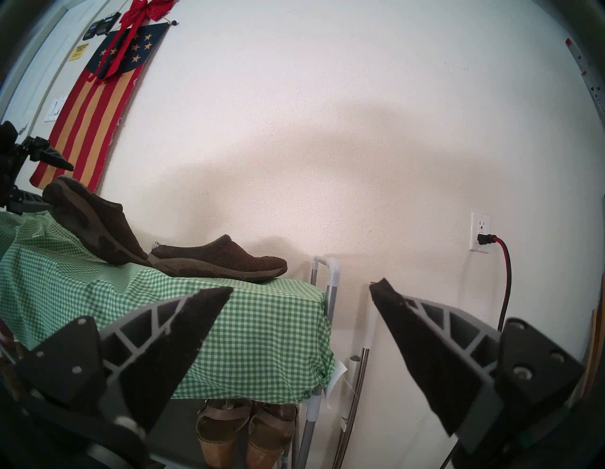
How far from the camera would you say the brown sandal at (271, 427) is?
Roughly 29.9 cm.
